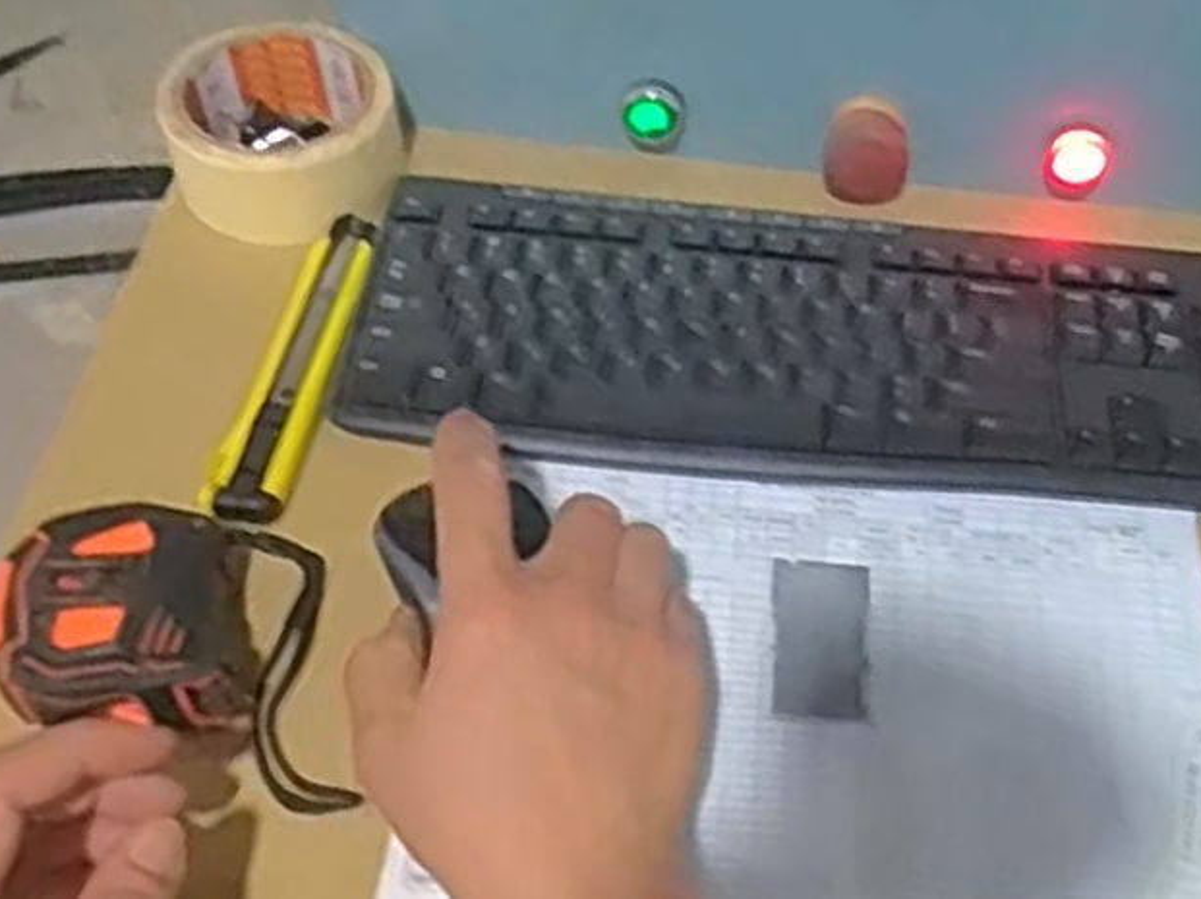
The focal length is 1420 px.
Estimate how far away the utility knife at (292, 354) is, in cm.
57.2
